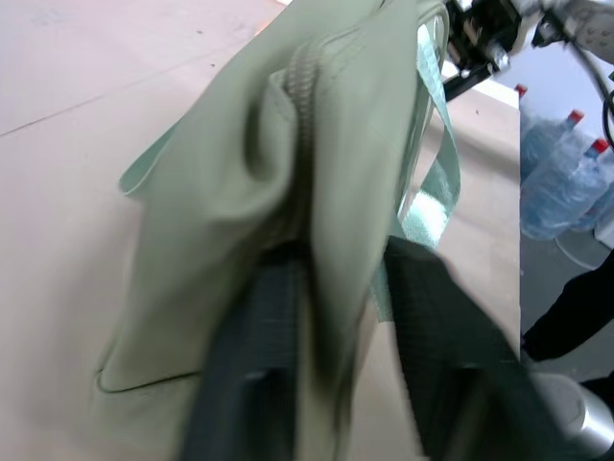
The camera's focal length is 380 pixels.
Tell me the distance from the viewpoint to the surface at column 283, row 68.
That's 3.4 inches.
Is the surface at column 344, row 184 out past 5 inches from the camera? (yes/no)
No
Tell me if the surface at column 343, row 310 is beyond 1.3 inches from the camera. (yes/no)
Yes
